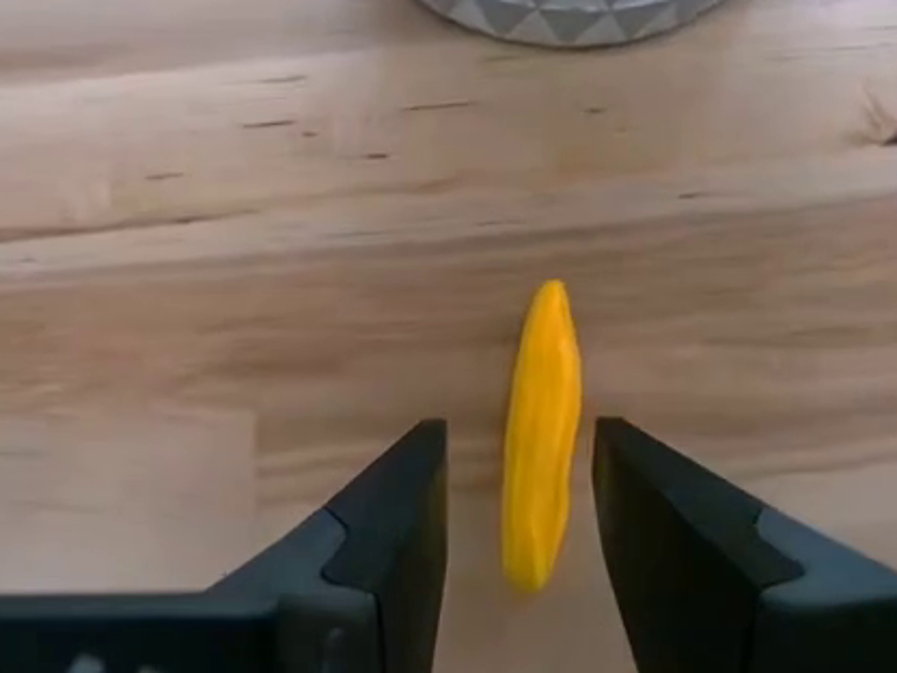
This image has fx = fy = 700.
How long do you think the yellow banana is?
6.7 centimeters
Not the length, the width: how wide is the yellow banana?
1.4 centimeters
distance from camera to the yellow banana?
14.8 centimeters
